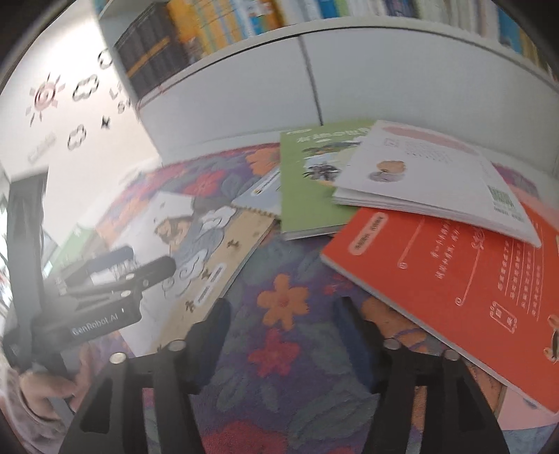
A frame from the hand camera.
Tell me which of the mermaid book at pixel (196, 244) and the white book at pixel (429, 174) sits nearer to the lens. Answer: The white book.
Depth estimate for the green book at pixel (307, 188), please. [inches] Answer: 6.8 inches.
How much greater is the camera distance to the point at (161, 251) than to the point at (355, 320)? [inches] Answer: 3.9 inches.
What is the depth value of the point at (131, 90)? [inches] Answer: 14.5 inches.
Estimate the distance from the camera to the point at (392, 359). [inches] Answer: 2.4 inches.
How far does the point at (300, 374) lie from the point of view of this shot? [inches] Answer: 3.9 inches.
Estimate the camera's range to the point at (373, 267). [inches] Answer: 4.4 inches.
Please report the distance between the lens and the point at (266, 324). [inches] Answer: 4.8 inches.
